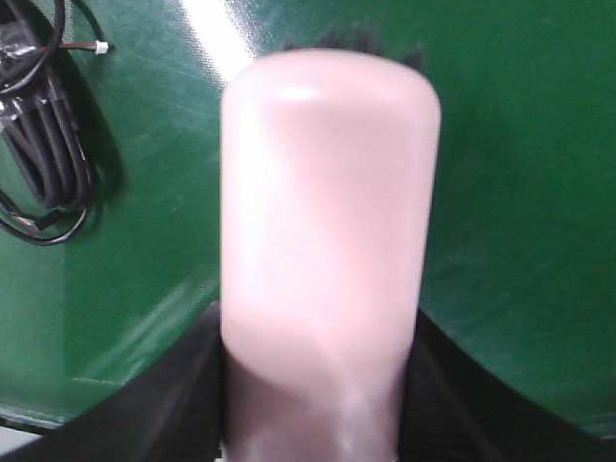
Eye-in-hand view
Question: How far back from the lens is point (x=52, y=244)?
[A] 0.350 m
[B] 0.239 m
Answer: B

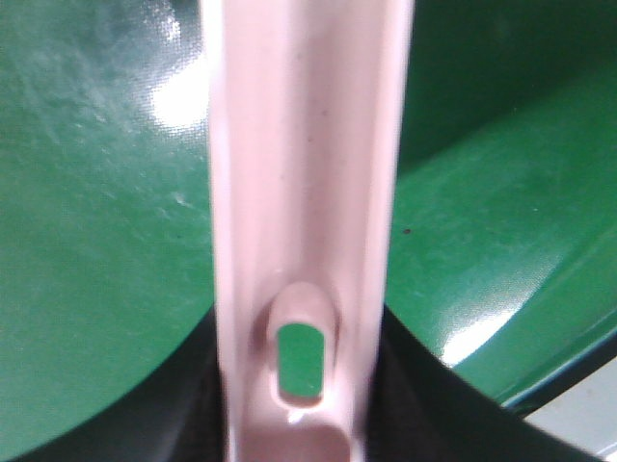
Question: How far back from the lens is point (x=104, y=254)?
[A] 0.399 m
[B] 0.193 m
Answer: B

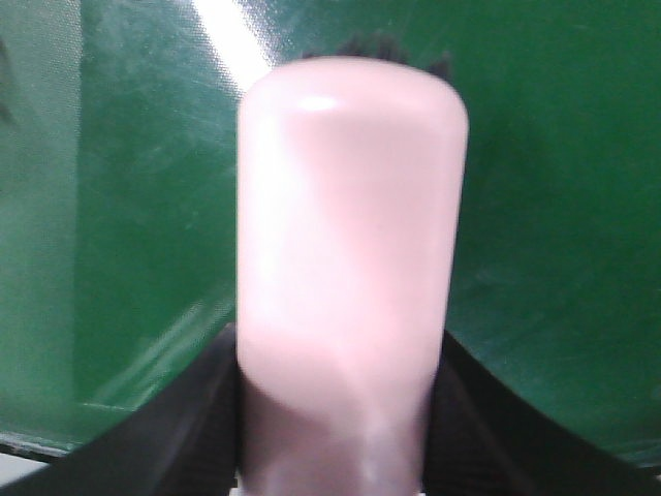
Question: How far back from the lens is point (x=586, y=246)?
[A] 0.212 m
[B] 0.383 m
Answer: A

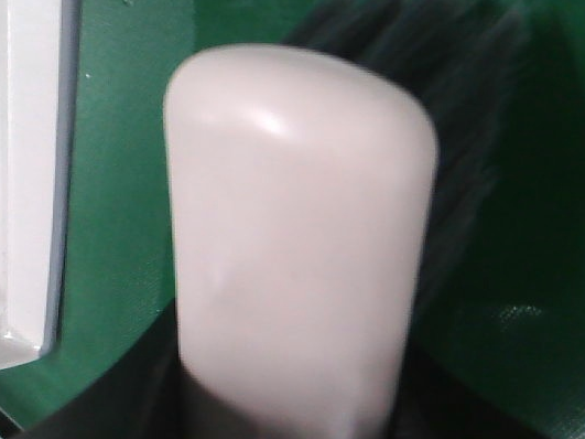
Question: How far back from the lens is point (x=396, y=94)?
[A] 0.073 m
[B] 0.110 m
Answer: A

